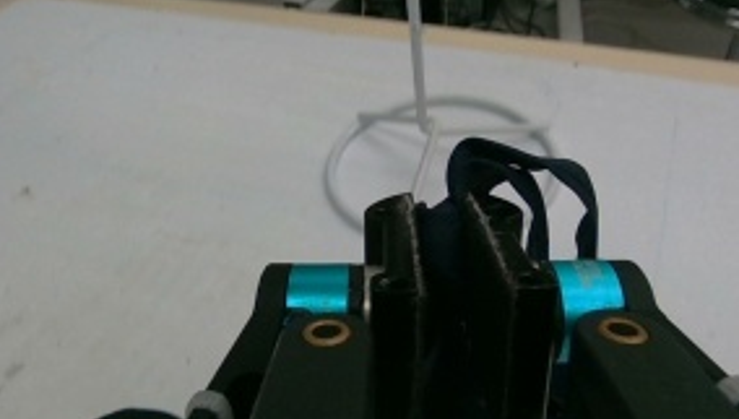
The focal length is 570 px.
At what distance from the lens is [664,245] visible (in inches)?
10.76

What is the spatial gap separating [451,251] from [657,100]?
31.9 centimetres

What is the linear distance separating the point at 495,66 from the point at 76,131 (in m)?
0.308

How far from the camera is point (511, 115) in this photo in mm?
360

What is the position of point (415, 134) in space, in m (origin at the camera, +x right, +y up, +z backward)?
(0.029, 0.048, -0.364)

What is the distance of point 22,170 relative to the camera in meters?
0.384

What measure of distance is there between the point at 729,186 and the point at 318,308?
0.968ft

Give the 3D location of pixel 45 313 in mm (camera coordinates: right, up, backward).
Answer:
(-163, -53, -286)

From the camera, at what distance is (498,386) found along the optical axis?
0.083m

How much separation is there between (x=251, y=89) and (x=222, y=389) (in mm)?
384

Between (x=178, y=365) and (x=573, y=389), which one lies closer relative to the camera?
(x=573, y=389)

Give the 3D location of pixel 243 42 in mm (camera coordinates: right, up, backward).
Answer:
(-108, 142, -488)

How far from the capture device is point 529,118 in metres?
0.354

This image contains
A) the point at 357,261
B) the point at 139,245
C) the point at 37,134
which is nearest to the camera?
the point at 357,261

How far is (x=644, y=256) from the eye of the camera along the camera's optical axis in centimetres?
26.9

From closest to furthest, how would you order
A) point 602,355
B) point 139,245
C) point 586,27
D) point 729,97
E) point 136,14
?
point 602,355, point 139,245, point 729,97, point 136,14, point 586,27

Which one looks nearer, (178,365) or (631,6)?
(178,365)

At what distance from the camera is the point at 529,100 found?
0.377 meters

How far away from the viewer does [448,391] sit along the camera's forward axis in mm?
102

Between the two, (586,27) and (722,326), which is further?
(586,27)

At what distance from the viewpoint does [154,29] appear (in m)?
0.529

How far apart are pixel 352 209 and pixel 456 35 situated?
247 millimetres

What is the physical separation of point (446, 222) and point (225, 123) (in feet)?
1.049
